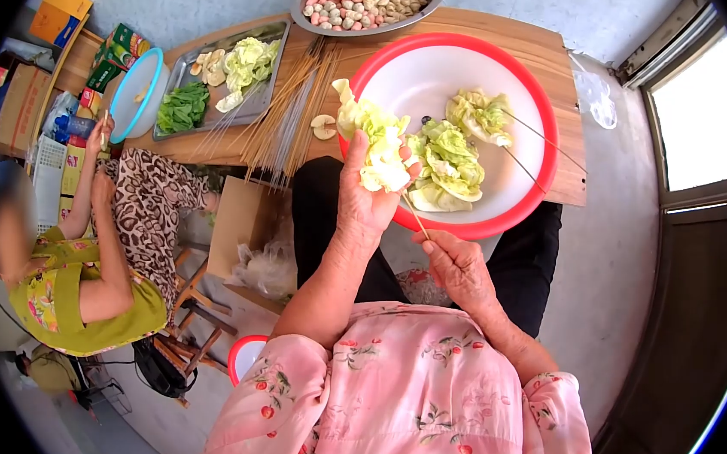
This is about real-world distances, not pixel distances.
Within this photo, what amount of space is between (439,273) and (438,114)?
0.355 meters

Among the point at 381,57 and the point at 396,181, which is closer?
the point at 396,181

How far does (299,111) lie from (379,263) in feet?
1.233

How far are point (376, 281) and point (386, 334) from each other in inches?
5.22

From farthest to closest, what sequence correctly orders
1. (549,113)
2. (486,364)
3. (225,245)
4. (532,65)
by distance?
(225,245) → (532,65) → (549,113) → (486,364)

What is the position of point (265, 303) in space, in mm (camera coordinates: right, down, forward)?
(-266, 209, 663)

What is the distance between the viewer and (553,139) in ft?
1.103

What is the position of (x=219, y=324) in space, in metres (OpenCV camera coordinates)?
(-0.583, 0.398, 0.901)

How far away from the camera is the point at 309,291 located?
316 millimetres

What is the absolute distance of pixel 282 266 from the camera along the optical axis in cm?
61.3

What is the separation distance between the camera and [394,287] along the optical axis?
448mm

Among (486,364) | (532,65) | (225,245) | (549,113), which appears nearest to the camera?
(486,364)

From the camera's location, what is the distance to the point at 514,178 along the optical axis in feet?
1.441

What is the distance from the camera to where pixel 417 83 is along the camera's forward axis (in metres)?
0.475

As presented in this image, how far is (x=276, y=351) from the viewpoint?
0.264 metres

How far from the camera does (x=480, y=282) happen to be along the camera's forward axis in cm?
27.1

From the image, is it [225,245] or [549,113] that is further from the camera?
[225,245]

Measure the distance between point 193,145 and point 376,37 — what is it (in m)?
0.578

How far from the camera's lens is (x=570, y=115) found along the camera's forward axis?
42.2cm

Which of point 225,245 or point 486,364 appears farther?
point 225,245

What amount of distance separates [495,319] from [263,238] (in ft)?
2.385

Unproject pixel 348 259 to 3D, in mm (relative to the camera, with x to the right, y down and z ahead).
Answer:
(-18, 39, 313)

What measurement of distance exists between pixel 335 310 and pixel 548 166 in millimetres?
387
